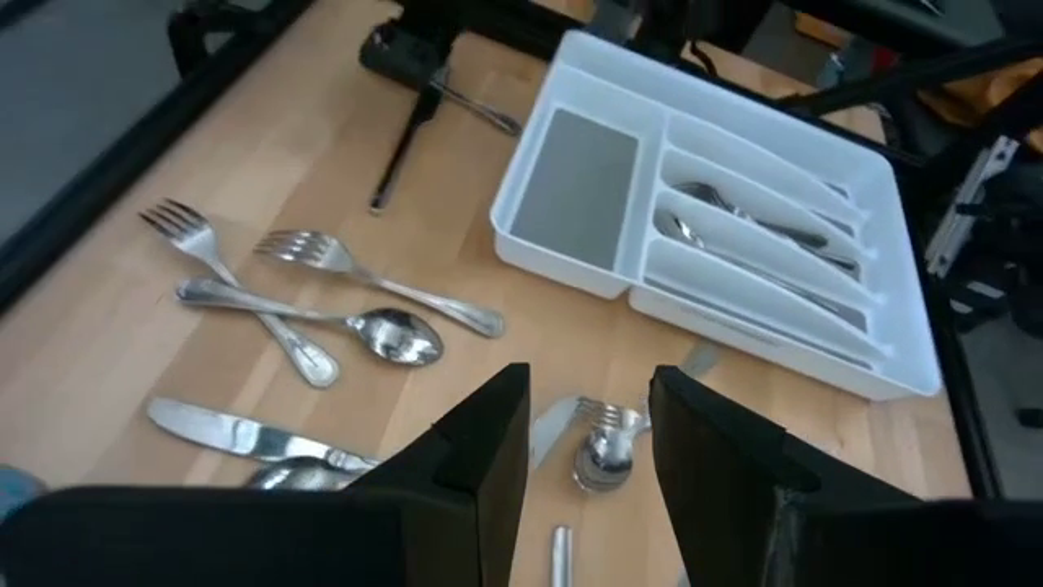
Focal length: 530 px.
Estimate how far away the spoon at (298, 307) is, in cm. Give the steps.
Real span: about 17.7 cm
Edges: (192, 278), (443, 348)
Apparent span = sqrt((443 - 192)^2 + (348 - 278)^2) = 261 px
Distance = focal length * real span / apparent span = 530 * 17.7 / 261 = 35.9 cm
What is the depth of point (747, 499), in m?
0.064
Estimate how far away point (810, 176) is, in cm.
54.9
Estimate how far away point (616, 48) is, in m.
0.546
